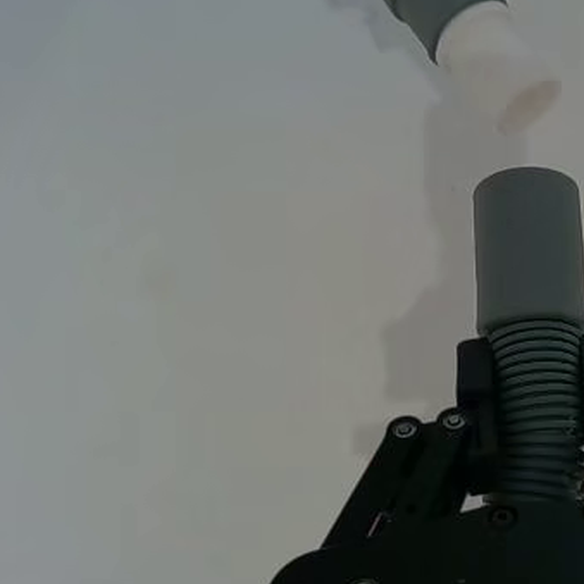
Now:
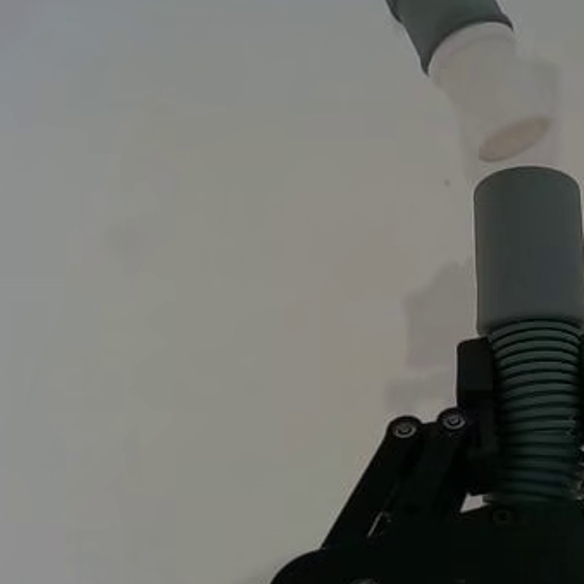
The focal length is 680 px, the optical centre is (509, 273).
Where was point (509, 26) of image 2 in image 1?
[504, 4]
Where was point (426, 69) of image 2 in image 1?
[433, 56]
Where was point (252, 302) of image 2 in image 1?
[284, 327]
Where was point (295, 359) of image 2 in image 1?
[335, 376]
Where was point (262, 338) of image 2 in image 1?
[300, 361]
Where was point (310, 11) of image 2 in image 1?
[294, 45]
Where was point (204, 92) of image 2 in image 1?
[206, 135]
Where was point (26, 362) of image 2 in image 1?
[76, 418]
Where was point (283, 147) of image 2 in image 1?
[289, 175]
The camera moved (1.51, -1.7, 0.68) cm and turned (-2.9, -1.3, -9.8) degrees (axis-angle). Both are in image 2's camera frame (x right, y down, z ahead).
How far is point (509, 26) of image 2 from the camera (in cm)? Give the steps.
In image 1: (504, 4)
Lens distortion: small
With the camera's turn undone = (504, 4) rotated by (2.9, 1.3, 9.8) degrees = (569, -32)
Disparity in x = 569 − 509 = 60 px
Pixels from centre = 569 − 509 = 60 px
Depth = (focal length × move right − pixels from centre × move ahead) ÷ disparity = (680 × 1.51 − 60 × 0.68) ÷ 60 = (1026.8 − 40.8) ÷ 60 = 986 ÷ 60 = 16.4 cm
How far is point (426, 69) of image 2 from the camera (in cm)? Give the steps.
In image 1: (433, 56)
Lens distortion: small
With the camera's turn undone = (433, 56) rotated by (2.9, 1.3, 9.8) degrees = (489, 9)
Disparity in x = 489 − 426 = 63 px
Pixels from centre = 489 − 509 = -20 px
Depth = (focal length × move right − pixels from centre × move ahead) ÷ disparity = (680 × 1.51 − (-20) × 0.68) ÷ 63 = (1026.8 − (-13.6)) ÷ 63 = 1040.4 ÷ 63 = 16.5 cm
